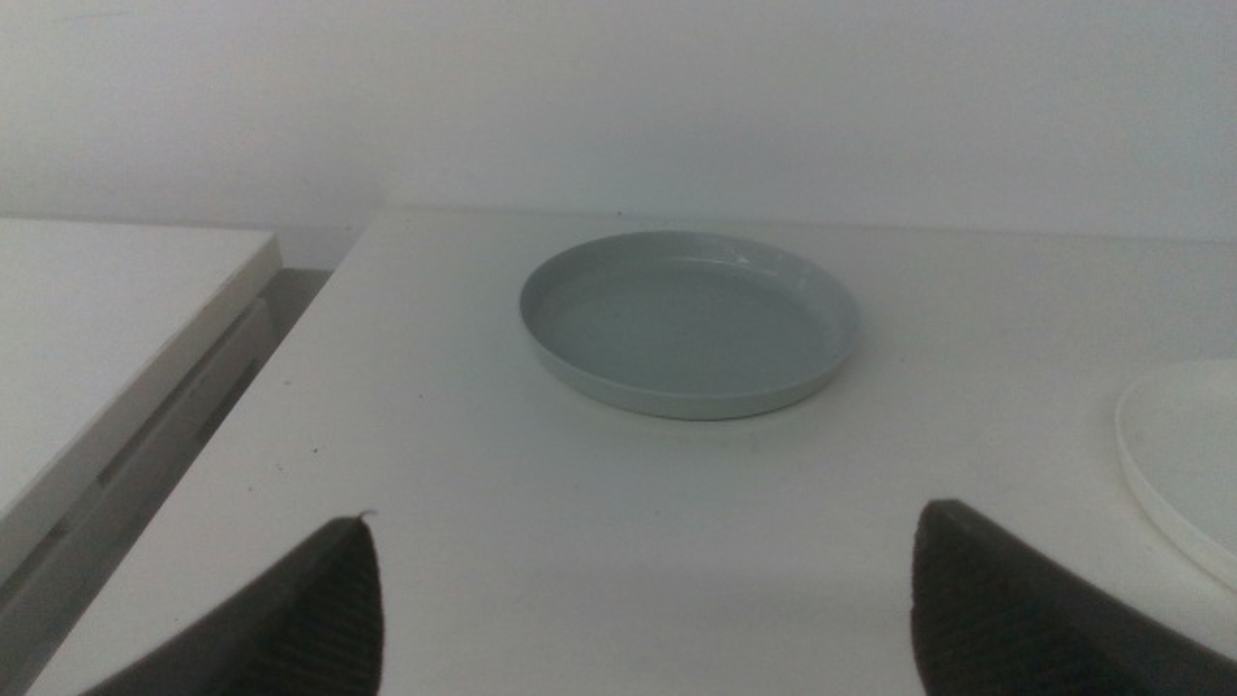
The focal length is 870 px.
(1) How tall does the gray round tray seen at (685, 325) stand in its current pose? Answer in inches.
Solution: Approx. 0.8 in
